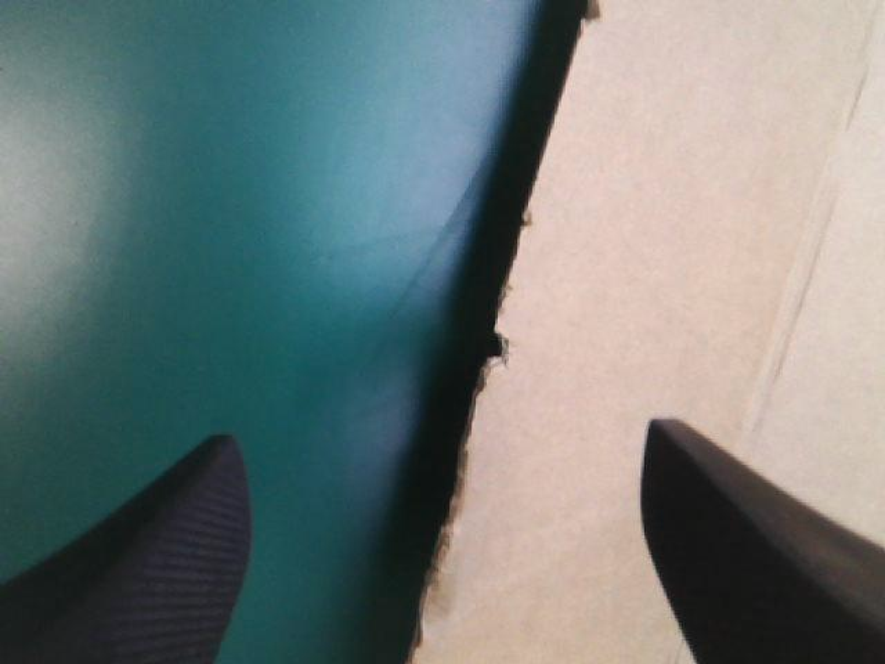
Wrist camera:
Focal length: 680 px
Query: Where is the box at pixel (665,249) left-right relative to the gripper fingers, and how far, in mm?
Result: Right: 64 mm.
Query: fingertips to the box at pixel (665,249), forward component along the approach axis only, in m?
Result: 0.086 m.
